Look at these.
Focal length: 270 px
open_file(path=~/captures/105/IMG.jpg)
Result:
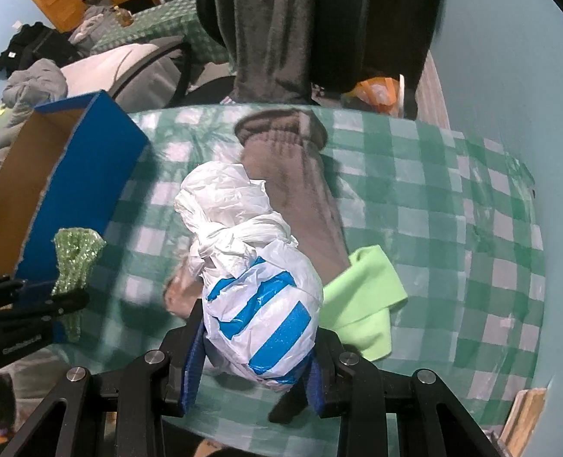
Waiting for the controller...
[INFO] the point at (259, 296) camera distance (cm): 8.5
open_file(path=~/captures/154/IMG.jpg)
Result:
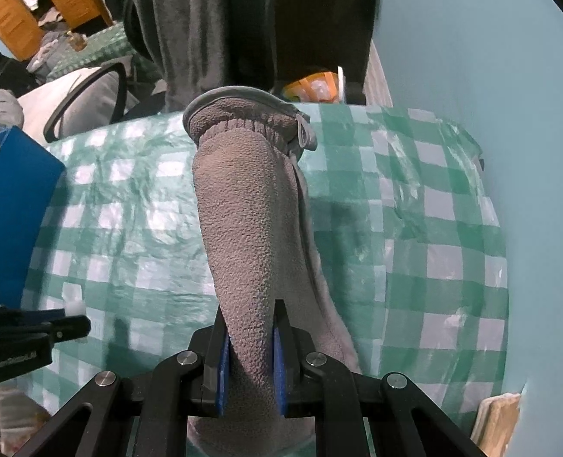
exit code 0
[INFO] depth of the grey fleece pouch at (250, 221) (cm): 11.4
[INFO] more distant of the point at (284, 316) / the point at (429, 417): point at (284, 316)
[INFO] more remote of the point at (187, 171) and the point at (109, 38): point at (109, 38)
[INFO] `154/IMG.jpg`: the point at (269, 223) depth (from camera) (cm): 11.7
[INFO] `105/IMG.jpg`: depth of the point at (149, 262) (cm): 26.4
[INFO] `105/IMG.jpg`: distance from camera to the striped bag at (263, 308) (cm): 8.3
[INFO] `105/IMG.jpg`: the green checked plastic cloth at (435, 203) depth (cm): 24.8
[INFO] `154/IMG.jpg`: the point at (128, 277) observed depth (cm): 21.8
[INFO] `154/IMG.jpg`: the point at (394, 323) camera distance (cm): 18.9
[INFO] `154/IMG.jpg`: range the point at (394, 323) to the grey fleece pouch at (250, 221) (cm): 15.0
